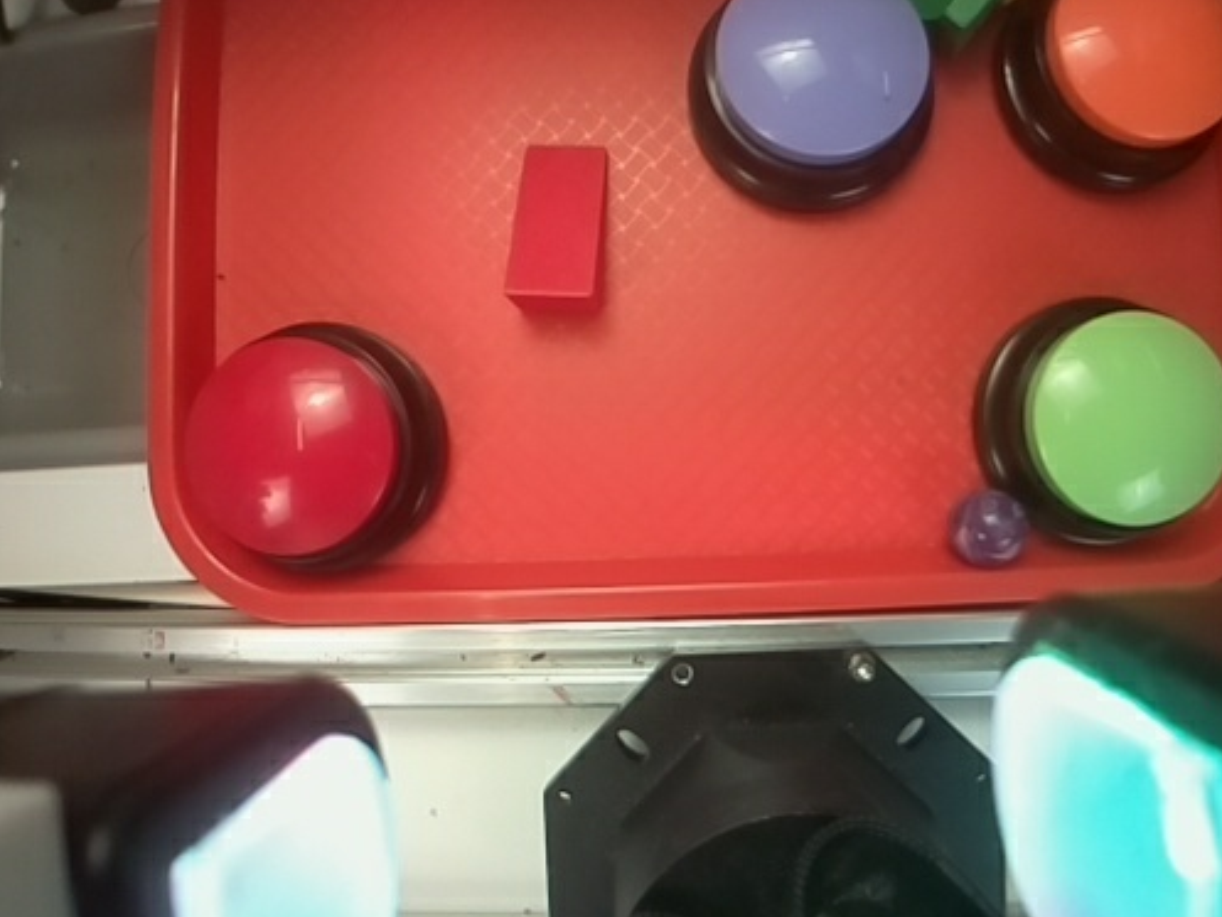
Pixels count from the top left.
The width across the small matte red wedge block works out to 0.031 meters.
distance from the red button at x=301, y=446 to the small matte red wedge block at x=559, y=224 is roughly 0.111 meters
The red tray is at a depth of 0.292 meters.
